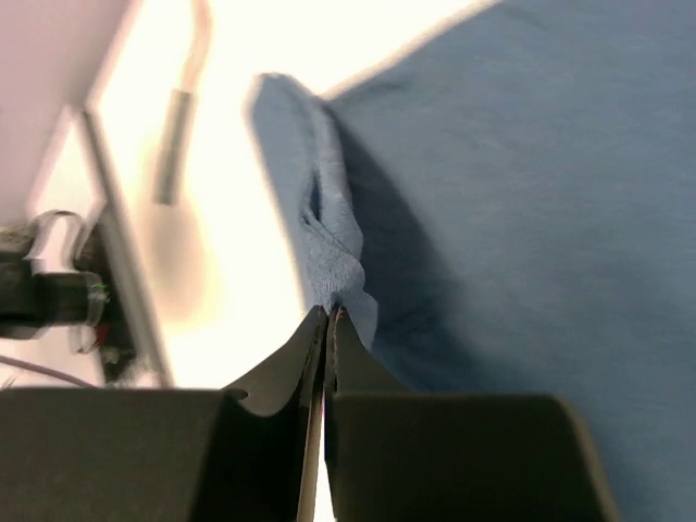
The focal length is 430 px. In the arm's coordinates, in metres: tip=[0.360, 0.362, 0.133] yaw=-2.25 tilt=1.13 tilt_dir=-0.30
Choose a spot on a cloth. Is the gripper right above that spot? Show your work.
Cloth: pixel (520, 154)
Spot straight below the gripper: (459, 315)
Offset right in the picture ≈ 0.036 m
Offset up in the picture ≈ 0.083 m
Picture right, in the arm's axes = (cos(yaw), sin(yaw)) = (cos(-2.25), sin(-2.25)) = (-0.628, -0.778)
Picture up, in the arm's axes = (-sin(yaw), cos(yaw)) = (0.778, -0.628)
Move = offset right * picture right + offset up * picture up = 0.036 * (-0.628, -0.778) + 0.083 * (0.778, -0.628) = (0.042, -0.080) m
Target = tip + move = (0.360, 0.362) + (0.042, -0.080) = (0.402, 0.282) m
Distance to move = sqrt(0.042^2 + (-0.080)^2) = 0.090 m
Lined up (within 0.02 m)? 0.090 >= 0.02, so no
